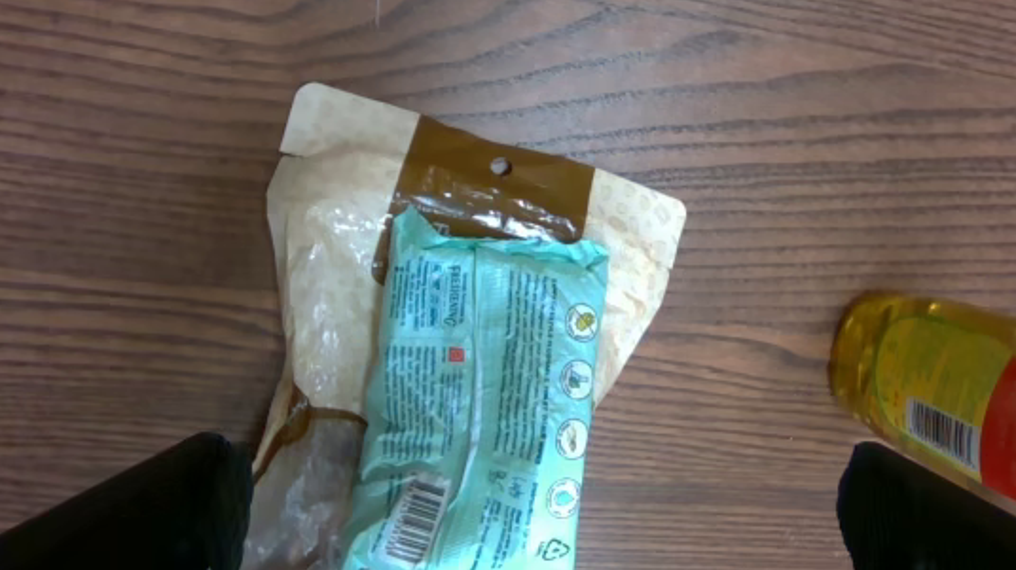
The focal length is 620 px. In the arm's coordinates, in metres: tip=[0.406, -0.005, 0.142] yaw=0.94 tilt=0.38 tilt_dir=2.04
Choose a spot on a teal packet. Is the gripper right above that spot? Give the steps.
Teal packet: at (489, 324)
Spot straight below the gripper: (475, 317)
Offset right in the picture ≈ 0.005 m
Offset up in the picture ≈ -0.002 m
Picture right, in the arm's axes = (cos(yaw), sin(yaw)) = (cos(0.94), sin(0.94)) = (0.590, 0.808)
Picture up, in the arm's axes = (-sin(yaw), cos(yaw)) = (-0.808, 0.590)
Move = offset right × picture right + offset up × picture up = 0.005 × (0.590, 0.808) + (-0.002) × (-0.808, 0.590) = (0.005, 0.003) m
Goal = tip + move = (0.406, -0.005) + (0.005, 0.003) = (0.411, -0.002) m
Length of the move = √(0.005² + 0.003²) = 0.006 m
Lined up (within 0.02 m)? 0.006 < 0.02, so yes
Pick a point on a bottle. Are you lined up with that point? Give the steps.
Bottle: at (954, 377)
Spot straight below the gripper: (475, 317)
Offset right in the picture ≈ 0.173 m
Offset up in the picture ≈ -0.025 m
Picture right, in the arm's axes = (cos(yaw), sin(yaw)) = (cos(0.94), sin(0.94)) = (0.590, 0.808)
Picture up, in the arm's axes = (-sin(yaw), cos(yaw)) = (-0.808, 0.590)
Move = offset right × picture right + offset up × picture up = 0.173 × (0.590, 0.808) + (-0.025) × (-0.808, 0.590) = (0.122, 0.125) m
Goal = tip + move = (0.406, -0.005) + (0.122, 0.125) = (0.528, 0.120) m
Length of the move = √(0.122² + 0.125²) = 0.175 m
Lined up (within 0.02 m)? 0.175 ≥ 0.02, so no
